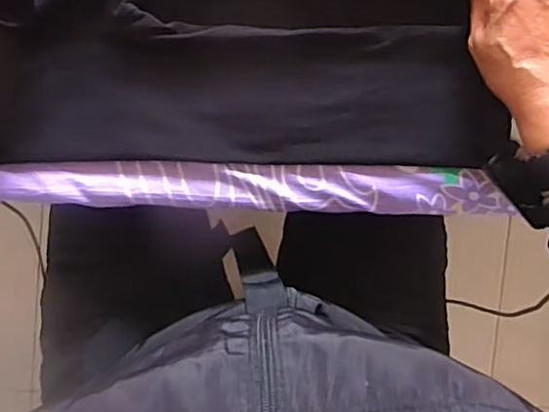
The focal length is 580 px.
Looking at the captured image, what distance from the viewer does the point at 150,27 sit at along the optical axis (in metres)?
0.43

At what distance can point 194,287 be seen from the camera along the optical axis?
0.62m

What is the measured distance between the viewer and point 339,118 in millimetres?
477

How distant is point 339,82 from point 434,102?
0.08 m

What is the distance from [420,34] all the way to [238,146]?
17.1cm

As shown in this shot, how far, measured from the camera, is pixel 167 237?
616 mm

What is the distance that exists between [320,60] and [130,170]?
17.7cm

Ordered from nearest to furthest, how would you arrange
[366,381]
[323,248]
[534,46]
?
[366,381], [534,46], [323,248]

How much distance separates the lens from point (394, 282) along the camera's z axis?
0.63 m

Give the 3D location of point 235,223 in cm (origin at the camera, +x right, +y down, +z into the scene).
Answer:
(-4.5, 1.8, 65.4)

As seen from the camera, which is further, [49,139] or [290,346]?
[49,139]

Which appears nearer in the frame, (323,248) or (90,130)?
(90,130)

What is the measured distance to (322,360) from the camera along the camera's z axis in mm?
281

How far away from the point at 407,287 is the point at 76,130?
0.38 meters

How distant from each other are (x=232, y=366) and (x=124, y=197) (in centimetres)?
21.9

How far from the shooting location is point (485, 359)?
1075 mm

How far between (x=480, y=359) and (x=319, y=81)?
0.80 m

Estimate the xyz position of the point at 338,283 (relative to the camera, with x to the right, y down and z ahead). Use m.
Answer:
(0.068, 0.082, 0.630)

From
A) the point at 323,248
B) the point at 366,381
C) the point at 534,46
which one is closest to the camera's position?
the point at 366,381

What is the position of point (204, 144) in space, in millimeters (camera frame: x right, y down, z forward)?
(-57, -50, 463)

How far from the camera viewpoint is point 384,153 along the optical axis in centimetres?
48.6

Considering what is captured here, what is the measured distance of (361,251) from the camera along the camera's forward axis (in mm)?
631

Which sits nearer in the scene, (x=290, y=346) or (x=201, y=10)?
(x=290, y=346)
